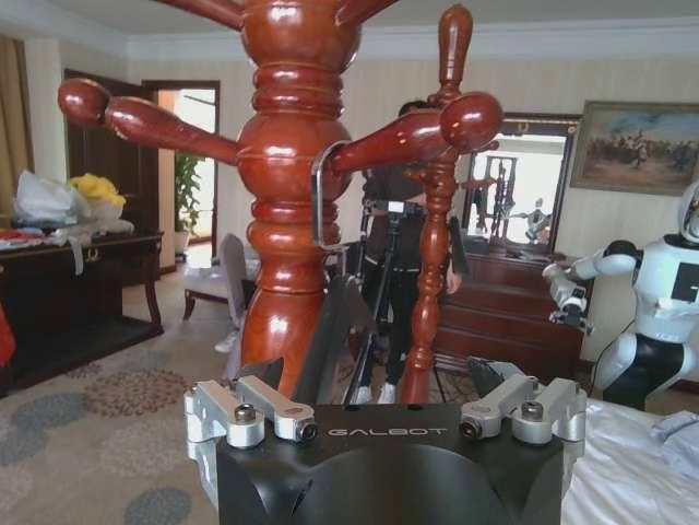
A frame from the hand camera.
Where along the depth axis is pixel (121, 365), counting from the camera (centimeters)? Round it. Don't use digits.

Two hundred seventy-nine centimetres.

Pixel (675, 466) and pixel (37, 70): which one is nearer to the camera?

Pixel (675, 466).

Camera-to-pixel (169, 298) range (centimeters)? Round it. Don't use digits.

Four hundred twenty-one centimetres.

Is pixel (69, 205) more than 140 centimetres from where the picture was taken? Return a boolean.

True

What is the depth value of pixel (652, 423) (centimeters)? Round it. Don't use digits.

One hundred forty-three centimetres.

